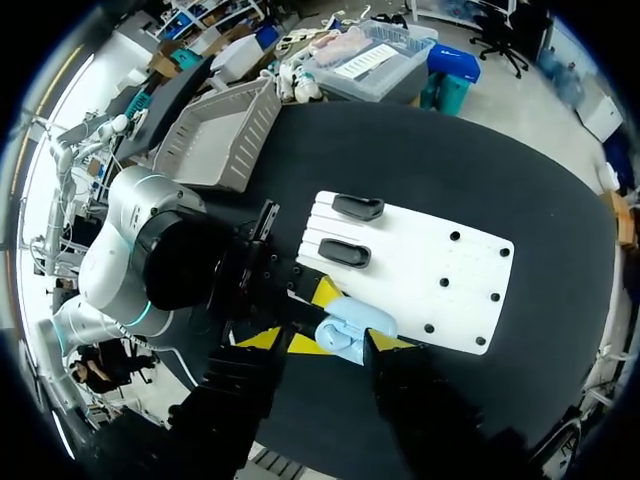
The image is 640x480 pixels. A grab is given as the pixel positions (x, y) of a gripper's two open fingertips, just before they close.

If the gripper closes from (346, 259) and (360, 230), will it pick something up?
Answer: No

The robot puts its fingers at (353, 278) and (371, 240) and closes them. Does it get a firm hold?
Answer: Yes

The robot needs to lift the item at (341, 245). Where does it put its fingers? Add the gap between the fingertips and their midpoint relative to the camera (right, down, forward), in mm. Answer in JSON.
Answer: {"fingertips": [[342, 272], [352, 236]], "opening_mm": 48, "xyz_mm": [29, 4, 268]}

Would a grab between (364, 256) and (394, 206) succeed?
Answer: No

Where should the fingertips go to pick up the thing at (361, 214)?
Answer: [[354, 228], [364, 194]]

